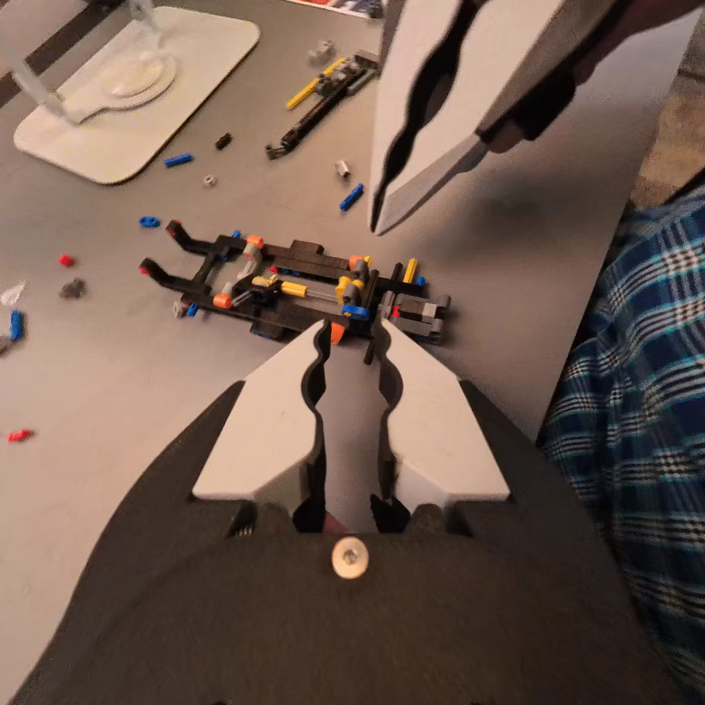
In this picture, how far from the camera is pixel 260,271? Somewhere near 0.203 meters.
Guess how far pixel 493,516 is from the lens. I'd estimate 0.059 meters.
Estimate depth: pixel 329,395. Close to 0.173 meters.
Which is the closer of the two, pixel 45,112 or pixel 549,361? pixel 549,361
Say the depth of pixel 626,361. Estimated at 0.136 meters.
